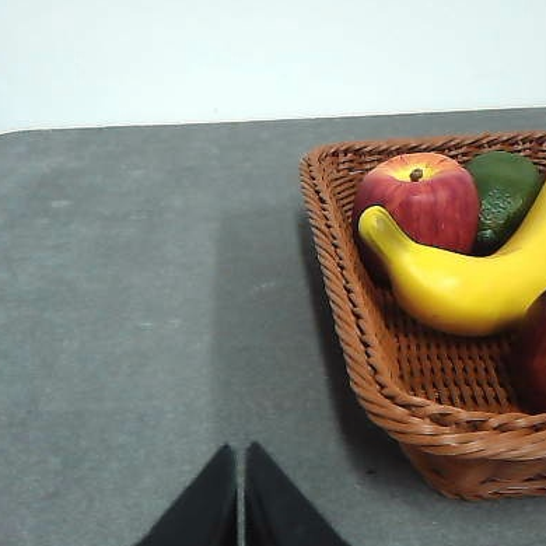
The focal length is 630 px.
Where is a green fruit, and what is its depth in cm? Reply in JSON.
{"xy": [506, 177], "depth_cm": 38.0}
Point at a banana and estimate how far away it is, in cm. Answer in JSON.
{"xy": [459, 294], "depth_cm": 29.5}
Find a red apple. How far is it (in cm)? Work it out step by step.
Location: (424, 189)
Edges: (359, 185), (480, 209)
Span in the image = √((480 − 359)² + (209 − 185)²) = 123 px
True span ≈ 6.6 cm
Depth = focal length × true span / span in the image = 630 × 6.6 / 123 = 33.8 cm
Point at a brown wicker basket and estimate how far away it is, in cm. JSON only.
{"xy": [431, 387], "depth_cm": 30.0}
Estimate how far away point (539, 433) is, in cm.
20.3
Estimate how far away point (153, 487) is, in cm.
26.5
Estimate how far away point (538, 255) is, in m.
0.315
